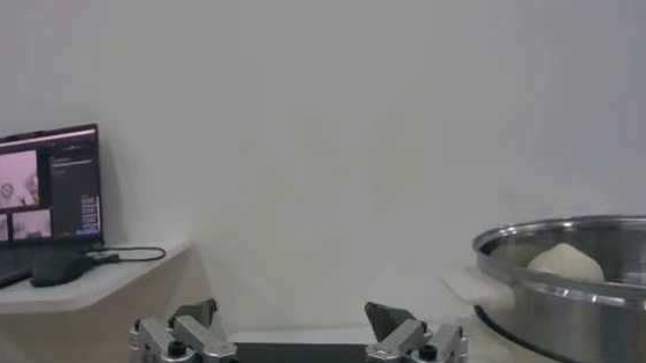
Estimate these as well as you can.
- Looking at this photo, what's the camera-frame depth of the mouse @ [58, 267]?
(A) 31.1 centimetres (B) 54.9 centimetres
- (B) 54.9 centimetres
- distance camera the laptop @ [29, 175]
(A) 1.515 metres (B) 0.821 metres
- (B) 0.821 metres
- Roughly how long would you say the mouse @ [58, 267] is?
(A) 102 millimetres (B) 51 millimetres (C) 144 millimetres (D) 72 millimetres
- (A) 102 millimetres
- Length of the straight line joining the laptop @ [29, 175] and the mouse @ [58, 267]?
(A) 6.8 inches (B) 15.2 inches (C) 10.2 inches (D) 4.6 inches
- (B) 15.2 inches
